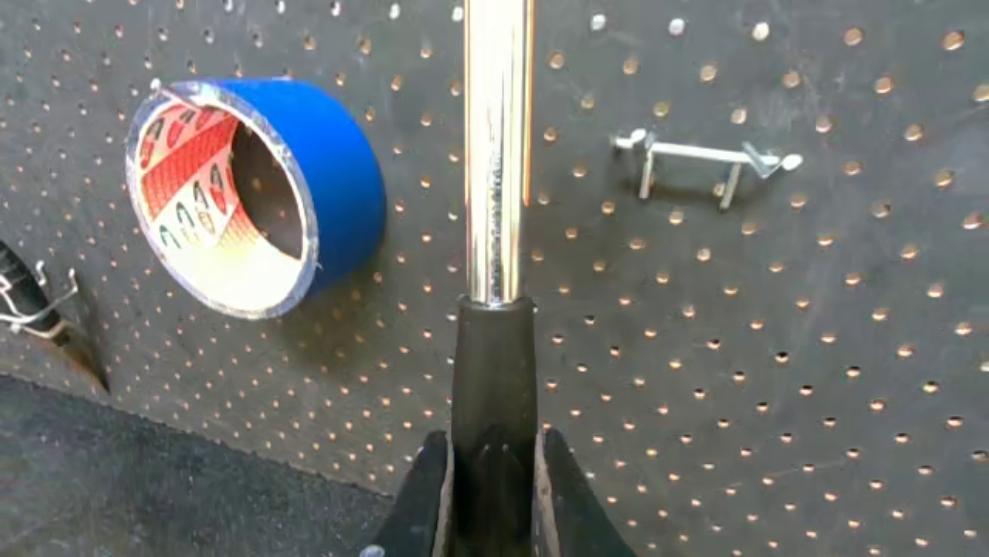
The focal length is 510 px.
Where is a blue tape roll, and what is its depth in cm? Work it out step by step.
Pixel: (286, 110)
Endpoints: (191, 82), (318, 290)
Size in the image = √((318 − 191)² + (290 − 82)²) = 244 px
True size ≈ 9.0 cm
Depth = focal length × true size / size in the image = 510 × 9.0 / 244 = 18.8 cm
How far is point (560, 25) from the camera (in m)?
0.18
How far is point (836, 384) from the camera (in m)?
0.20
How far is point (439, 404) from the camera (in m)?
0.27
